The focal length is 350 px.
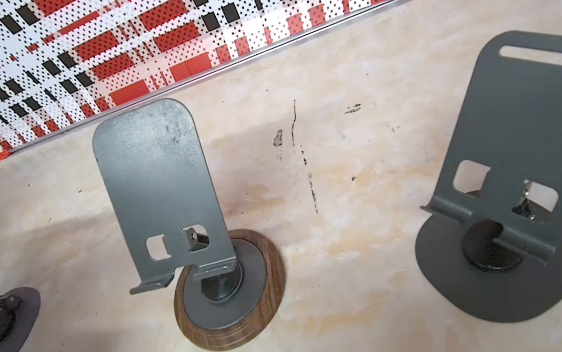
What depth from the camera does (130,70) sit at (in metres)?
0.556

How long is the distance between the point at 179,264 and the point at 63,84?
1.600 feet

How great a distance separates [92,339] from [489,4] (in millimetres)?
469

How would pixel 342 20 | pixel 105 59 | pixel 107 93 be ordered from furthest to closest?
pixel 107 93 > pixel 105 59 > pixel 342 20

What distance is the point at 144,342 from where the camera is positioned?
0.263 m

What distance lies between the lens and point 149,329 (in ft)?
0.885

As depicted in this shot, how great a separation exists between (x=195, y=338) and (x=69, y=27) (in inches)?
18.22

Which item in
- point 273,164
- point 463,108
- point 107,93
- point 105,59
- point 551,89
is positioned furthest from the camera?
point 107,93

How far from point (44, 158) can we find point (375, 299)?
1.694ft

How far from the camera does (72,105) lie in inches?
23.31

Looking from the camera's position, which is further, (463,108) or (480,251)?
(480,251)

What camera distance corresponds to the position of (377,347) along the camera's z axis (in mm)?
208

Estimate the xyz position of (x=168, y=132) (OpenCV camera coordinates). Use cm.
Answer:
(-6.6, -2.2, 20.5)

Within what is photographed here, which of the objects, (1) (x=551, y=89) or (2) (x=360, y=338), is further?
(2) (x=360, y=338)

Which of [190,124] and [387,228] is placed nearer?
[190,124]

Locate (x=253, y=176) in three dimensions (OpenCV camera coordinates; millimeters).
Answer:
(-27, 3, 339)

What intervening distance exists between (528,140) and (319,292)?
0.477 ft

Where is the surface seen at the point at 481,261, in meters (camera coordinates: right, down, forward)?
(0.120, 0.049, 0.216)

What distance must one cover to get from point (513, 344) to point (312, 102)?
10.26 inches

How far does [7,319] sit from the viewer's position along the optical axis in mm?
325

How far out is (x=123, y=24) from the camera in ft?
1.664

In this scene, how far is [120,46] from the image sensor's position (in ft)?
1.738

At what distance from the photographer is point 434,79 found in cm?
33.5
